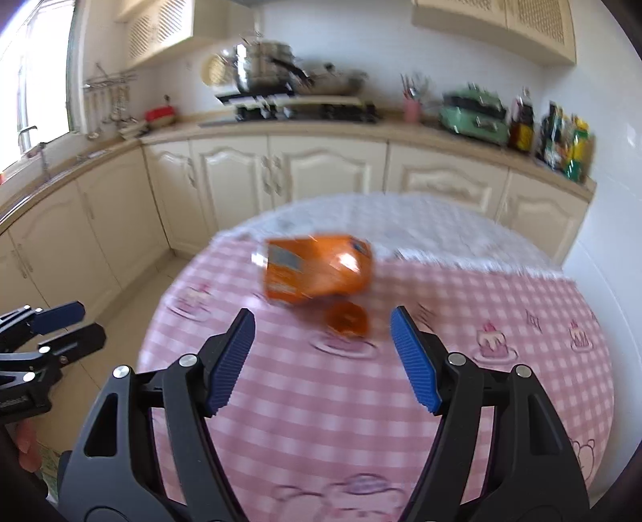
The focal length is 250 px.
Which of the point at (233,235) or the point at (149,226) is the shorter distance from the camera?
The point at (233,235), I think.

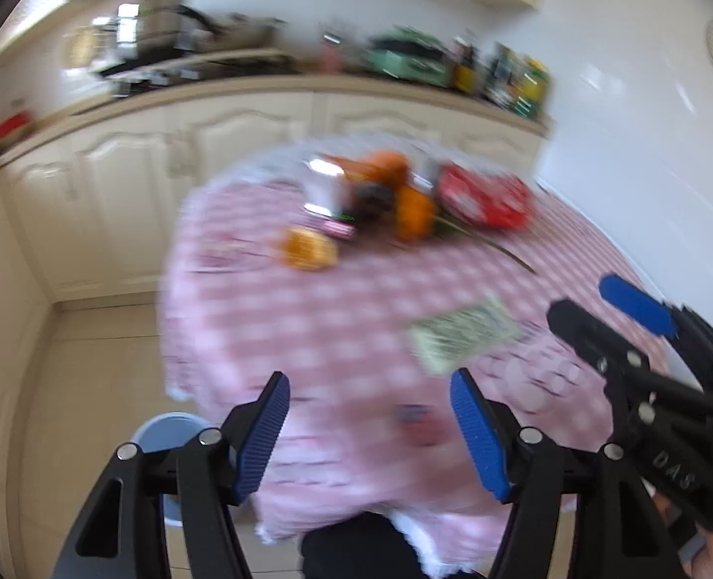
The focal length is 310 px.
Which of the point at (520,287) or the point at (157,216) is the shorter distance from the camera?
The point at (520,287), I think.

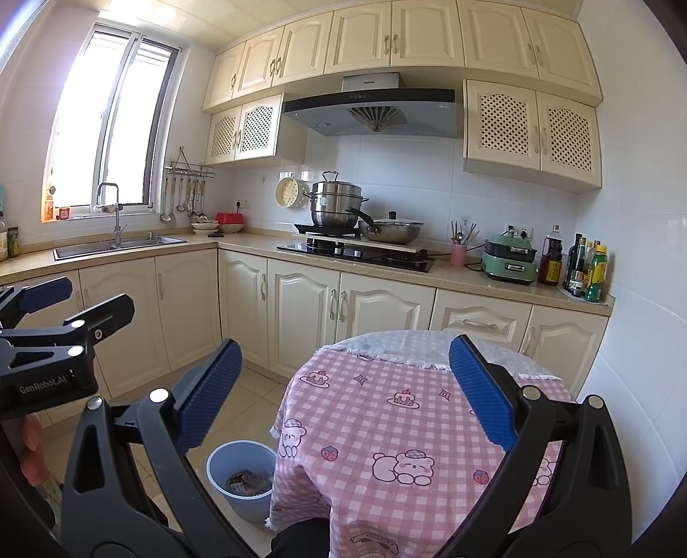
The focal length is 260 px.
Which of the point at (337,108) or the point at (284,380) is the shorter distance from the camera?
The point at (337,108), I think.

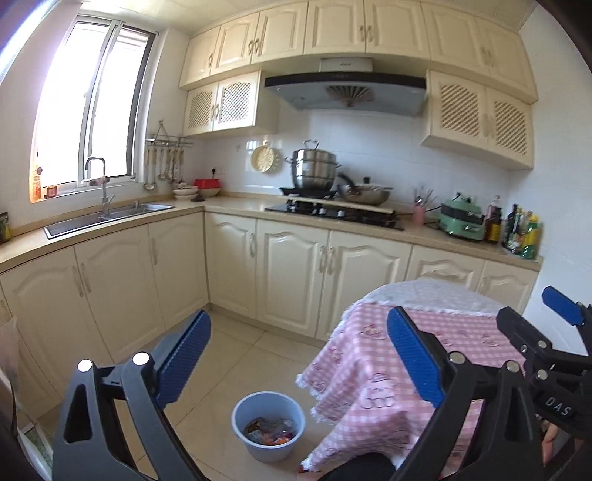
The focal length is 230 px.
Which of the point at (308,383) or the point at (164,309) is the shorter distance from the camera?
The point at (308,383), I think.

